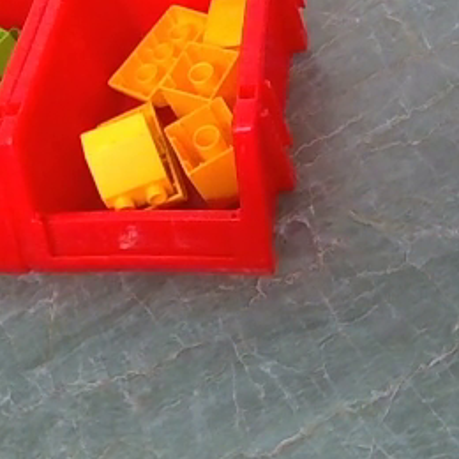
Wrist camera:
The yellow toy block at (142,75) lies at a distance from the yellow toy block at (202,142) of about 3.1 inches.
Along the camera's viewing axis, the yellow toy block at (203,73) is 13.9 inches out.
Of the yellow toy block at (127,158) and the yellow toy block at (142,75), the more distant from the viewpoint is the yellow toy block at (142,75).
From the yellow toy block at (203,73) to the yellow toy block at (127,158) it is 2.5 inches.
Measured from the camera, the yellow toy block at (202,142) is 12.9 inches away.
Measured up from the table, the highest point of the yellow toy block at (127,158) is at 2.3 inches.
